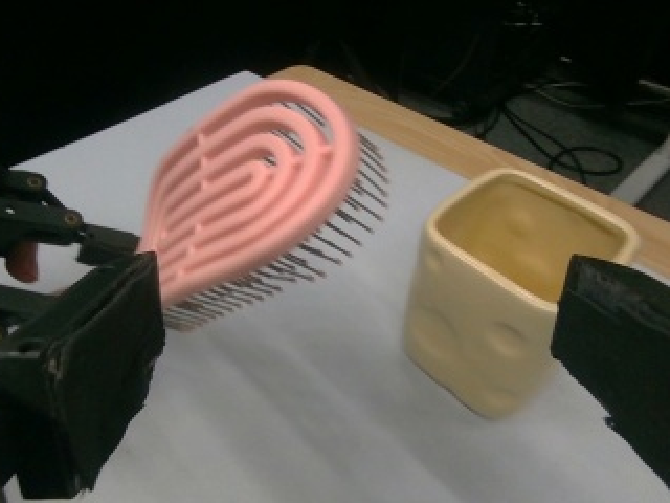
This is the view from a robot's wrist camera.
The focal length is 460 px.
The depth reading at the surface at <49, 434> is 5.8 cm.
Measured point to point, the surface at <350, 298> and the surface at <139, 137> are 31.0 cm apart.
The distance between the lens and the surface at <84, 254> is 20.1 cm.
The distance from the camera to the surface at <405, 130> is 52.8 cm.
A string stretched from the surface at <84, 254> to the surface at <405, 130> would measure 40.5 cm.
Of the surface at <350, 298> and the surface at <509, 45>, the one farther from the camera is the surface at <509, 45>.
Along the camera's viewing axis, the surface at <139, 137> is 48.0 cm out.
